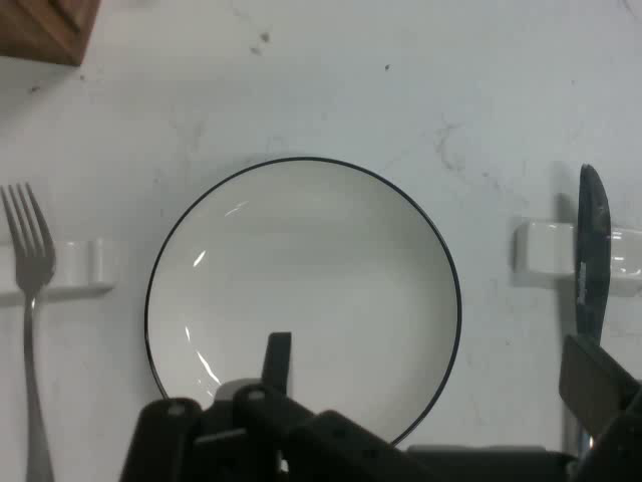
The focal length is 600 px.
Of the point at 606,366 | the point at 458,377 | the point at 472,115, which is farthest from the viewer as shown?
the point at 472,115

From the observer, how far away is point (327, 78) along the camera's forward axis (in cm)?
42.5

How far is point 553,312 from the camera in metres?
0.380

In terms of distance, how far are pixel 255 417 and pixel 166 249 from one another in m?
0.268

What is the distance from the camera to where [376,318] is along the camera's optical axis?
383mm

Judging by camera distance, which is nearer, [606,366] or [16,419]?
[606,366]

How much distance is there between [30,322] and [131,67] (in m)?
0.189

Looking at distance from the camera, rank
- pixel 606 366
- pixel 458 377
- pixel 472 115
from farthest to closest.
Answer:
pixel 472 115 → pixel 458 377 → pixel 606 366

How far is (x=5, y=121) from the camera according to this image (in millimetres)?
435

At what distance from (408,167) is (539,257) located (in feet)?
0.332

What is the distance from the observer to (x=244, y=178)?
380 mm

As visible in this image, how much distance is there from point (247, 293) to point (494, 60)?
23.1cm

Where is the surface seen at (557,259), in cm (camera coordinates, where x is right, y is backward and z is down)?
(14.6, -37.9, 1.2)

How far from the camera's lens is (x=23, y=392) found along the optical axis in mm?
389

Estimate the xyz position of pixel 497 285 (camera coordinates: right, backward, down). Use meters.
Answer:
(0.111, -0.386, 0.029)

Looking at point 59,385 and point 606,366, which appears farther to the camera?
point 59,385

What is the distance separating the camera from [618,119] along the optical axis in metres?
0.405

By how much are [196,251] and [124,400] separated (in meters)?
0.103

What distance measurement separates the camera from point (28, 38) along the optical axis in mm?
405

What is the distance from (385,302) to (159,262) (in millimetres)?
143

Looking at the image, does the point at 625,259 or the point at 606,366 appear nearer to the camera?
the point at 606,366

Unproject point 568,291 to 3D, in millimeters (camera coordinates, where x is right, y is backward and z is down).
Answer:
(154, -383, 32)

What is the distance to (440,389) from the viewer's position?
35.4 cm
